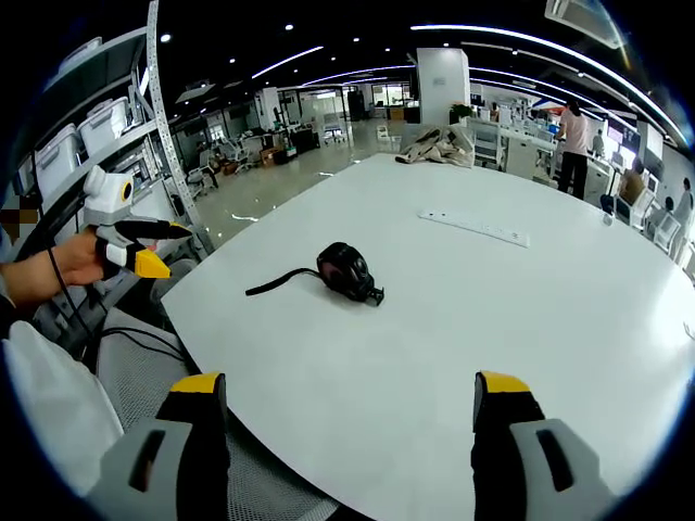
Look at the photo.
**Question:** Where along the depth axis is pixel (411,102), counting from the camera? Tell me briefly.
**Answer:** 15.0 ft, roughly.

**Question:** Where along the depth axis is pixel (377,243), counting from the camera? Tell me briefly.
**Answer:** 1.6 ft, roughly.

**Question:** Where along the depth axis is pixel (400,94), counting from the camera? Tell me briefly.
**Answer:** 15.1 ft, roughly.

